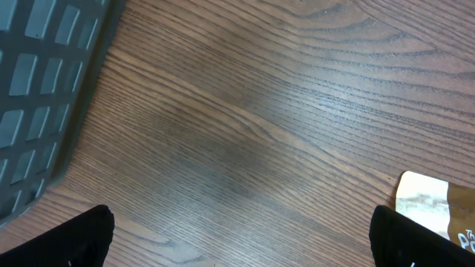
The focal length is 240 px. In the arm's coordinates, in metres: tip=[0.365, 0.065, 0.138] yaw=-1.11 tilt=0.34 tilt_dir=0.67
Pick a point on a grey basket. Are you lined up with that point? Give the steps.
Grey basket: at (44, 81)
Going straight down, the gripper lands at: (248, 149)
Gap right in the picture ≈ -0.137 m
Gap up in the picture ≈ 0.059 m
Picture right, in the arm's axes = (cos(yaw), sin(yaw)) = (cos(-1.11), sin(-1.11)) = (0.445, -0.896)
Picture up, in the arm's axes = (-sin(yaw), cos(yaw)) = (0.896, 0.445)
Move = gap right * picture right + gap up * picture up = -0.137 * (0.445, -0.896) + 0.059 * (0.896, 0.445) = (-0.008, 0.149) m
New position = tip + move = (0.365, 0.065) + (-0.008, 0.149) = (0.357, 0.214) m
Length of the move = sqrt((-0.008)^2 + 0.149^2) = 0.149 m
Lined up (within 0.02 m)? 0.149 >= 0.02, so no
